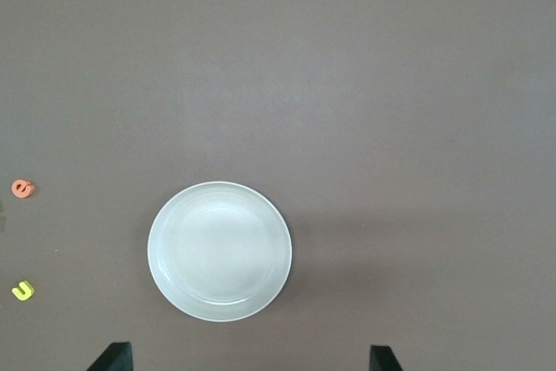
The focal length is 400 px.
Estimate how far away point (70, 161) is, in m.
0.562
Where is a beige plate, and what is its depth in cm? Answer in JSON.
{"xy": [219, 252], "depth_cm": 57.2}
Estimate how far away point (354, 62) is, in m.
0.542
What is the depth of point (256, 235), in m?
0.569
